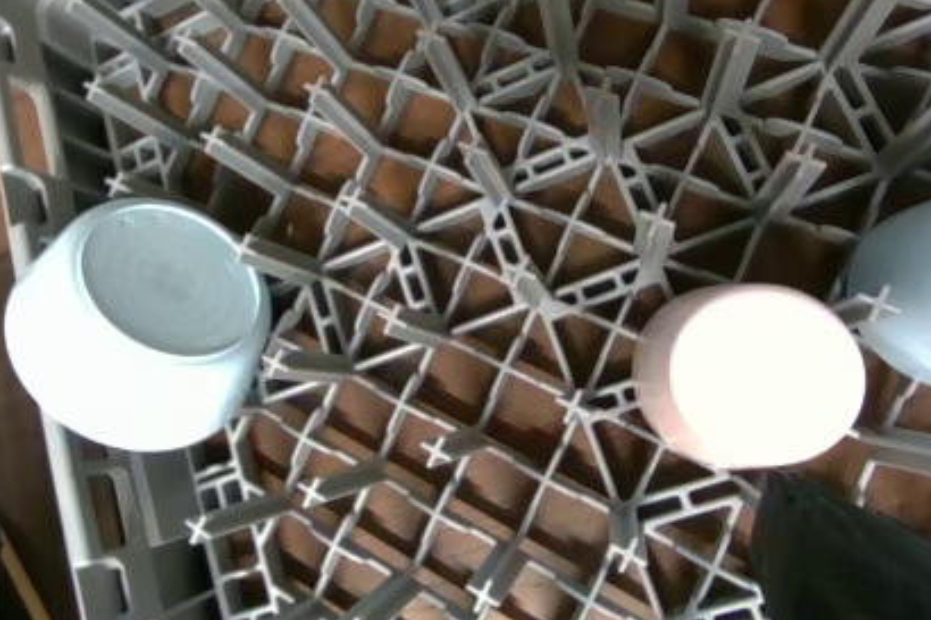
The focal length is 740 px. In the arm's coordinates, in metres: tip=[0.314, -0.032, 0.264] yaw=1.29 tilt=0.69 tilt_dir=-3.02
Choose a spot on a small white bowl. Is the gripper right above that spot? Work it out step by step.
Small white bowl: pixel (139, 310)
Spot straight below the gripper: (559, 452)
Gap right in the picture ≈ -0.155 m
Gap up in the picture ≈ 0.058 m
Picture right, in the arm's axes = (cos(yaw), sin(yaw)) = (cos(1.29), sin(1.29)) = (0.277, 0.961)
Picture up, in the arm's axes = (-sin(yaw), cos(yaw)) = (-0.961, 0.277)
Move = gap right × picture right + gap up × picture up = -0.155 × (0.277, 0.961) + 0.058 × (-0.961, 0.277) = (-0.099, -0.133) m
Target = tip + move = (0.314, -0.032) + (-0.099, -0.133) = (0.215, -0.165) m
Length of the move = √((-0.099)² + (-0.133)²) = 0.166 m
Lined up (within 0.02 m)? 0.166 ≥ 0.02, so no
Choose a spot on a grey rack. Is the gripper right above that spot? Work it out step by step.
Grey rack: pixel (541, 94)
Spot straight below the gripper: (559, 452)
Gap right in the picture ≈ -0.001 m
Gap up in the picture ≈ 0.177 m
Picture right, in the arm's axes = (cos(yaw), sin(yaw)) = (cos(1.29), sin(1.29)) = (0.277, 0.961)
Picture up, in the arm's axes = (-sin(yaw), cos(yaw)) = (-0.961, 0.277)
Move = gap right × picture right + gap up × picture up = -0.001 × (0.277, 0.961) + 0.177 × (-0.961, 0.277) = (-0.170, 0.048) m
Target = tip + move = (0.314, -0.032) + (-0.170, 0.048) = (0.144, 0.016) m
Length of the move = √((-0.170)² + 0.048²) = 0.177 m
Lined up (within 0.02 m)? 0.177 ≥ 0.02, so no
